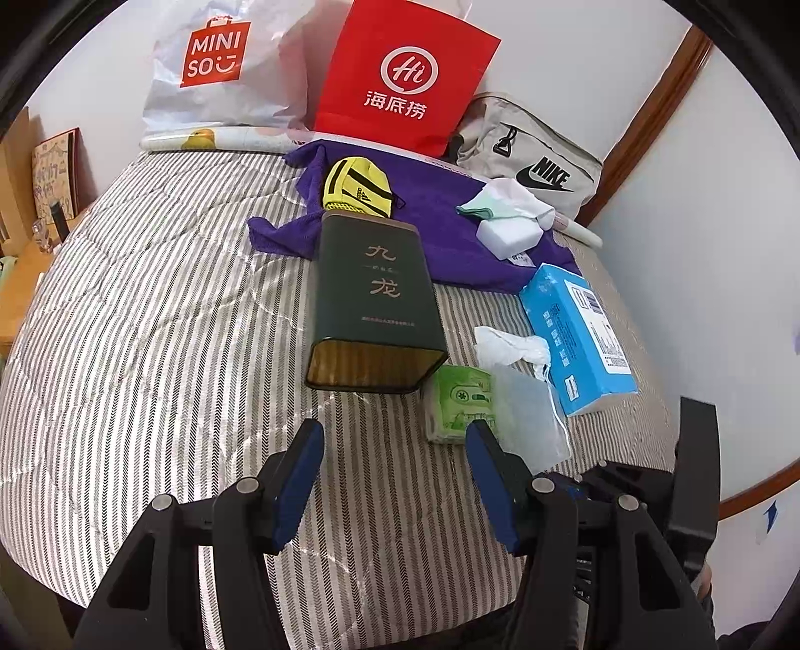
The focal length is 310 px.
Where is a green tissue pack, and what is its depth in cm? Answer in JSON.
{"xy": [458, 405], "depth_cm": 20.4}
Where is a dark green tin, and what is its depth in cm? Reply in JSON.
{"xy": [375, 300], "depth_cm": 17.4}
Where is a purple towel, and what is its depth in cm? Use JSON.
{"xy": [440, 220], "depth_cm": 36.2}
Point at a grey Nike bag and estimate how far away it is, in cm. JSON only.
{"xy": [530, 155], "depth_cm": 43.2}
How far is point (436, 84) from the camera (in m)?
0.336
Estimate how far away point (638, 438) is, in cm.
30.7
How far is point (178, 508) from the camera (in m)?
0.062
